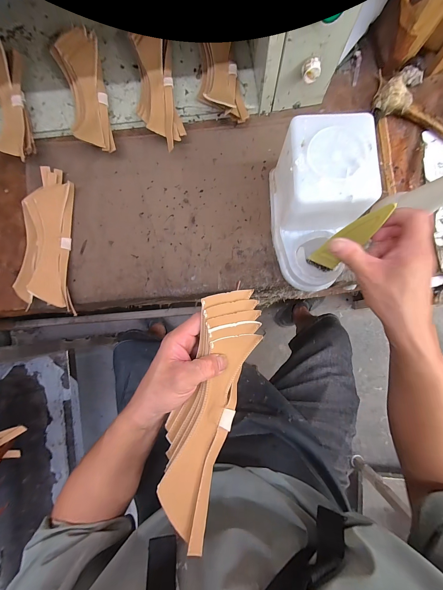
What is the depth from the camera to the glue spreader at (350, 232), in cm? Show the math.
Opposite edges: (313, 264), (397, 203)
Actual size across the line of sight ≈ 12.7 cm
Size in pixels = √((397 - 313)² + (264 - 203)²) = 104 px
Focal length ≈ 240 px
Distance = focal length · actual size / size in pixels = 240 · 12.7 / 104 = 29.3 cm
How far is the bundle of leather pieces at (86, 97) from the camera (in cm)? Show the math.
Opposite edges: (81, 27), (104, 151)
Actual size across the line of sight ≈ 20.9 cm
Size in pixels = √((104 - 81)² + (151 - 27)²) = 126 px
Distance = focal length · actual size / size in pixels = 240 · 20.9 / 126 = 39.8 cm
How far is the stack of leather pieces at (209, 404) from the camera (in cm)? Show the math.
Opposite edges: (250, 289), (180, 538)
Actual size across the line of sight ≈ 26.8 cm
Size in pixels = √((250 - 180)² + (538 - 289)²) = 259 px
Distance = focal length · actual size / size in pixels = 240 · 26.8 / 259 = 24.8 cm
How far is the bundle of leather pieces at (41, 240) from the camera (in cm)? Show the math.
Opposite edges: (44, 166), (47, 304)
Actual size across the line of sight ≈ 22.2 cm
Size in pixels = √((47 - 44)² + (304 - 166)²) = 138 px
Distance = focal length · actual size / size in pixels = 240 · 22.2 / 138 = 38.6 cm
